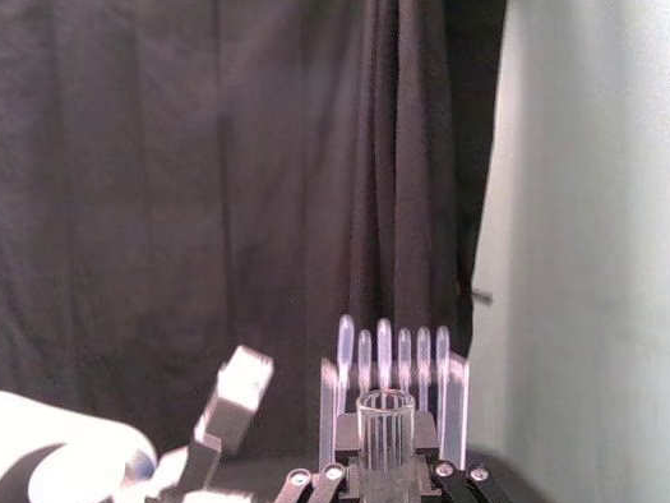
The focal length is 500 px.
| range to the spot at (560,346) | 103 cm |
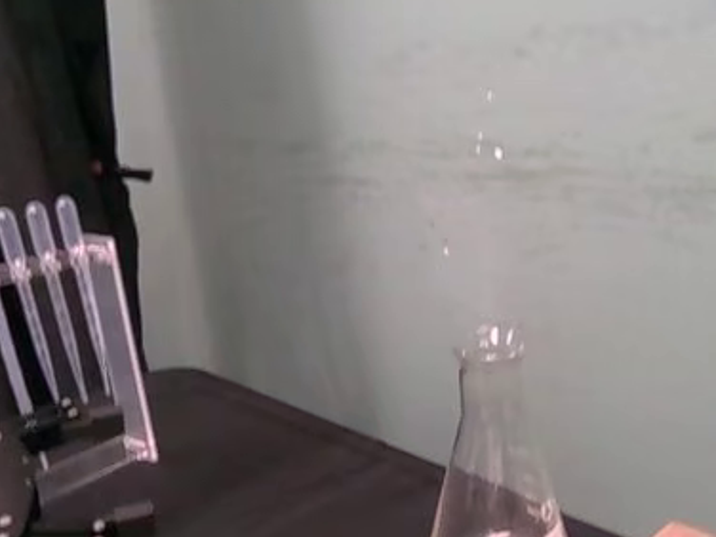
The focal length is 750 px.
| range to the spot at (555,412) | 82 cm |
